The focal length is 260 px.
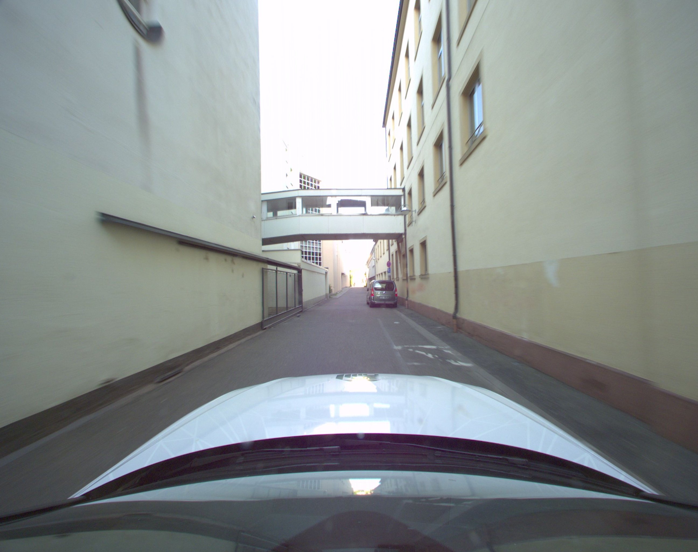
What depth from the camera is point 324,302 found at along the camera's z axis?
72.9ft

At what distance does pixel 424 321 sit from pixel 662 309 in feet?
27.2

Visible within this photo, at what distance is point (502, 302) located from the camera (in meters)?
5.28

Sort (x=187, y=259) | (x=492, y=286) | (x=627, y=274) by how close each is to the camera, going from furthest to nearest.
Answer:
1. (x=492, y=286)
2. (x=187, y=259)
3. (x=627, y=274)

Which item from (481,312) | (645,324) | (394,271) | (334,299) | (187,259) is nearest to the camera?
(645,324)

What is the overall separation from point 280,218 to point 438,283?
1033 cm

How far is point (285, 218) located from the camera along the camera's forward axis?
1564 cm

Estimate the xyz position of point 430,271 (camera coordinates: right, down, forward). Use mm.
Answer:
(3115, -138, 10638)

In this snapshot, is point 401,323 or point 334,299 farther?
point 334,299

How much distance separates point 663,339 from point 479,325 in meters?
3.91

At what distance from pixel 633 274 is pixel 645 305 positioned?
14.5 inches

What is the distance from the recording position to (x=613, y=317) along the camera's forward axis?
9.71ft

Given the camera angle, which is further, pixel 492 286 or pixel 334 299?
pixel 334 299

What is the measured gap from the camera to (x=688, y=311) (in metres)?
2.19

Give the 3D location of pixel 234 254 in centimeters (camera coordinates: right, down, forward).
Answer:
(-304, -50, 663)

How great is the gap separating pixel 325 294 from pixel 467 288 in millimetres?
18635

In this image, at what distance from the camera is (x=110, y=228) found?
332cm

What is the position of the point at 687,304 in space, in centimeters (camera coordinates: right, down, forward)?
(282, 25, 221)

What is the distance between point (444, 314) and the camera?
890cm

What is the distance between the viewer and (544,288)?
160 inches

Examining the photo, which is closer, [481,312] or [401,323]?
[481,312]

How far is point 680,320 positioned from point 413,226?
38.4 feet

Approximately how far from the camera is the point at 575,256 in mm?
3489
